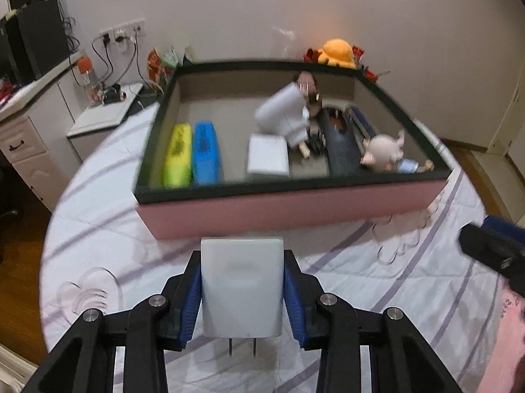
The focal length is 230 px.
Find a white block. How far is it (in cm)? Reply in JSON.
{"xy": [268, 154], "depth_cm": 20.2}
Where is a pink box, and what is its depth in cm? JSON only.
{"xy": [290, 210], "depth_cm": 16.1}
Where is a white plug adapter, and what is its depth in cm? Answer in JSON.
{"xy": [242, 288], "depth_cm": 10.0}
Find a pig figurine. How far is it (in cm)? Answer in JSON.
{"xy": [383, 151], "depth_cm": 19.0}
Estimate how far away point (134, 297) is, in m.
0.144
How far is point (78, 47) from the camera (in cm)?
77.0
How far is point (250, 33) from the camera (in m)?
0.874
